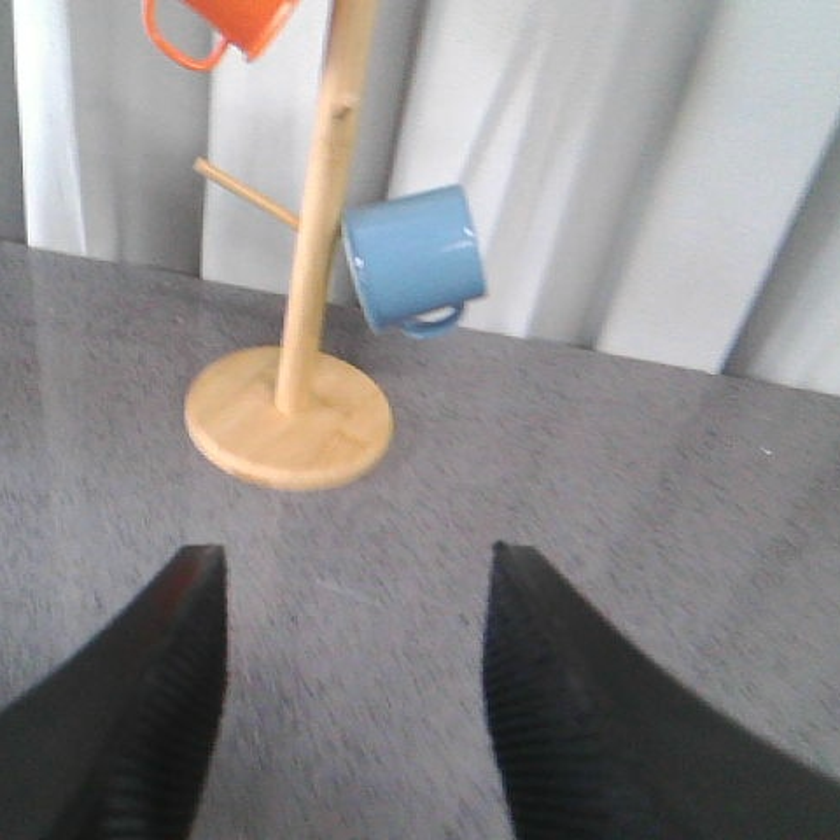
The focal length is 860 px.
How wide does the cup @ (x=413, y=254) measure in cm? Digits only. 7.0
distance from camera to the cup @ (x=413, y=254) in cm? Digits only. 46.2
